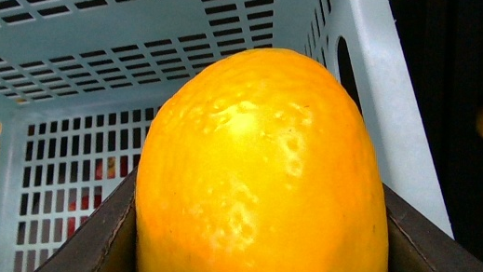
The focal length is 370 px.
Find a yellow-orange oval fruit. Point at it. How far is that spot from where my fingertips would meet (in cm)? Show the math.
Where the fingertips would meet: at (250, 179), depth ≈ 10.0 cm
Yellow-orange oval fruit: at (261, 208), depth ≈ 6.2 cm
Ahead = object depth − fingertip depth = 6.2 − 10.0 = -3.8 cm
Right of the fingertips ≈ -0.1 cm
Down from the fingertips ≈ -0.4 cm
Distance = √(ahead² + right² + down²) = √((-3.8)² + (-0.1)² + (-0.4)²) = 3.8 cm
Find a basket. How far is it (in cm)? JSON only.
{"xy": [88, 14], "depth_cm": 26.7}
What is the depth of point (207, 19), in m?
0.282
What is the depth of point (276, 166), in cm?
6.4
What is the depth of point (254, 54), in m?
0.083
